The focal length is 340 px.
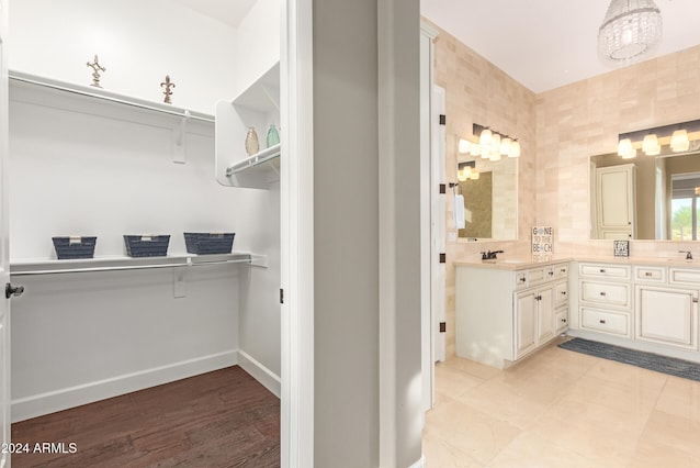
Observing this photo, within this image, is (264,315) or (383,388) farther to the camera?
(264,315)

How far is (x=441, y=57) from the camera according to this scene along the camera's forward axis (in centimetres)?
318

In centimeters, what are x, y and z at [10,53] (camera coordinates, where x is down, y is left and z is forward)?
(-110, 206, 204)

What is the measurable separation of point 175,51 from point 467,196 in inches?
115

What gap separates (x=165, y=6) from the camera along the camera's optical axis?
8.63 ft

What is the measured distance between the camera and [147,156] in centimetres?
255

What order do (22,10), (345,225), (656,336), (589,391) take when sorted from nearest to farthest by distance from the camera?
1. (345,225)
2. (22,10)
3. (589,391)
4. (656,336)

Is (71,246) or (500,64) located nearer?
(71,246)

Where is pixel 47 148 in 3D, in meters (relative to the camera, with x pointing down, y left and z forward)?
(-0.55, 1.94, 2.16)

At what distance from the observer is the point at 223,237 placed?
2.70 meters

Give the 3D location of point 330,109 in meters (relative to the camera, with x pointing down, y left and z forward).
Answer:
(-0.52, 0.08, 1.40)

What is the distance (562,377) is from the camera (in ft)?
8.99

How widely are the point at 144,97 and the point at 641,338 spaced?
16.3ft

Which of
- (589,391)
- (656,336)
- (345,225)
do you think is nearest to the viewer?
(345,225)

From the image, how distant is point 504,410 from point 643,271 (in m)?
2.32

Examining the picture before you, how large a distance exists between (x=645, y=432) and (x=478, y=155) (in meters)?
2.59

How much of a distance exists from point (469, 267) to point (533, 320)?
757mm

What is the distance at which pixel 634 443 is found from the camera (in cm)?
186

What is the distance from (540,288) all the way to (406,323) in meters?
2.31

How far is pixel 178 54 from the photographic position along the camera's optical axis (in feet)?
8.85

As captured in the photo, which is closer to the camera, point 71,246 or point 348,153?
point 348,153

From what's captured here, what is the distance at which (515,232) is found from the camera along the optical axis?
13.1 ft

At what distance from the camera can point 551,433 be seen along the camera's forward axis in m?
1.97
